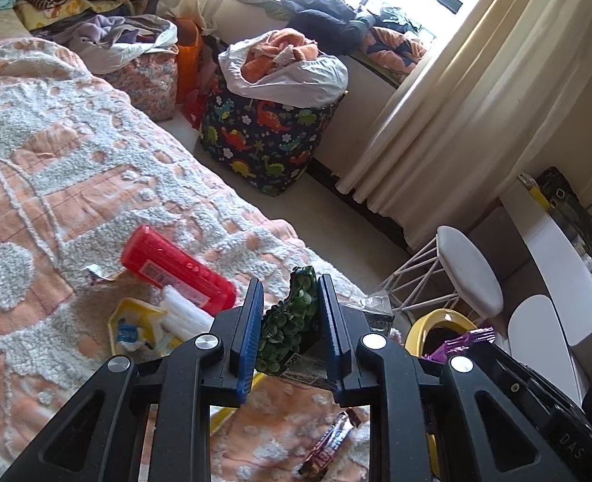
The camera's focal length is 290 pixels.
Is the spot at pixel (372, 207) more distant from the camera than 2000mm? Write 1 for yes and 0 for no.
0
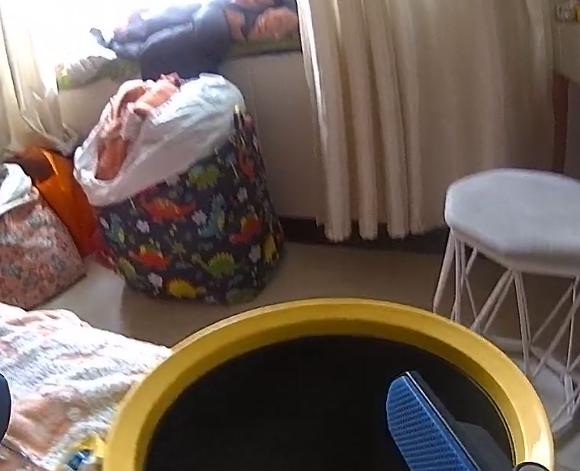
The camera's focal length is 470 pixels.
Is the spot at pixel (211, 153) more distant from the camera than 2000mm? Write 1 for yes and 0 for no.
0
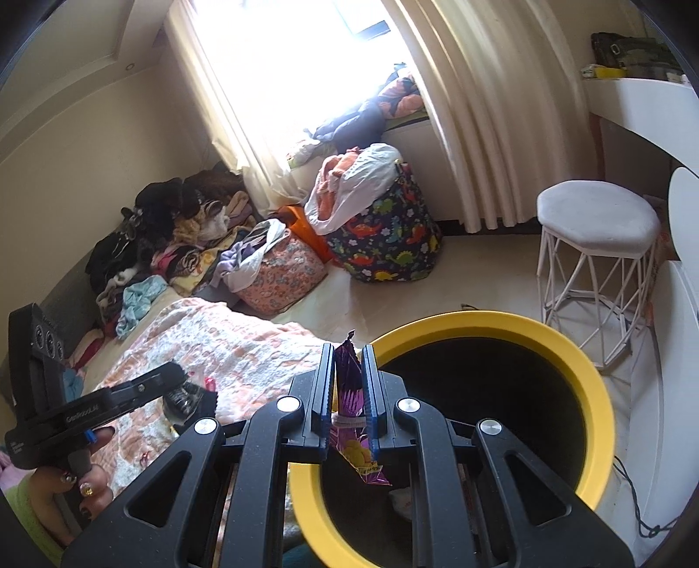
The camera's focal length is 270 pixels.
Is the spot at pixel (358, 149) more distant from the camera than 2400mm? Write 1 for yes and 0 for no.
0
